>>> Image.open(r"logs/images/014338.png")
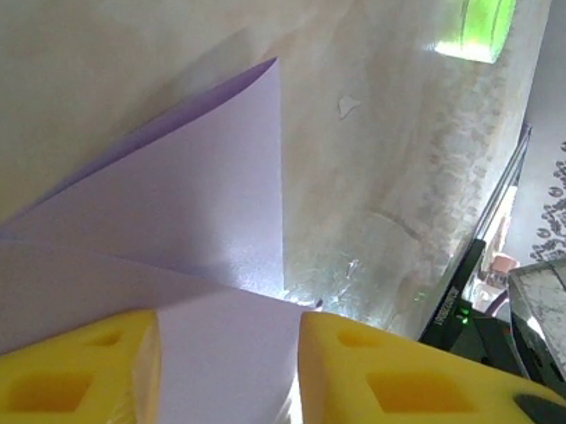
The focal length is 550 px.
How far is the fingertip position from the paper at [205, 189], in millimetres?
28 mm
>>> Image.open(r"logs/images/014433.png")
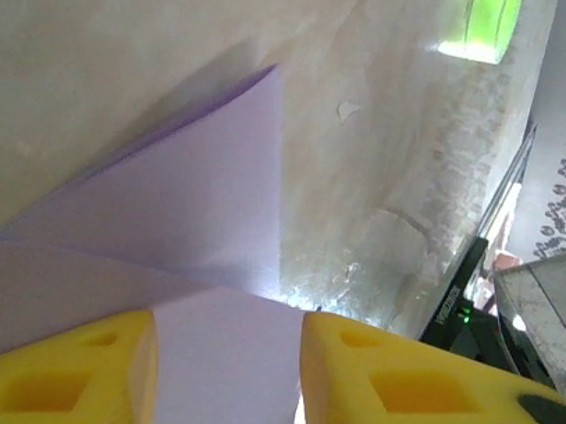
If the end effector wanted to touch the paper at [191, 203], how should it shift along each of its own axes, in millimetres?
7 mm left, then 16 mm up, then 18 mm forward
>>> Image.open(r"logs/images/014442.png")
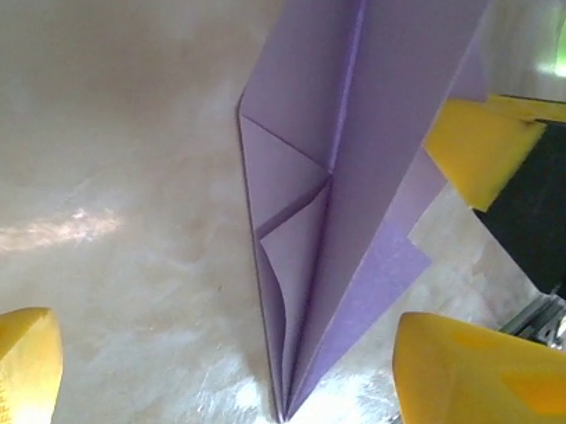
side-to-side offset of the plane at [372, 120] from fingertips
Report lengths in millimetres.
45 mm right
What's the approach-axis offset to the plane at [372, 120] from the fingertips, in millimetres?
88 mm
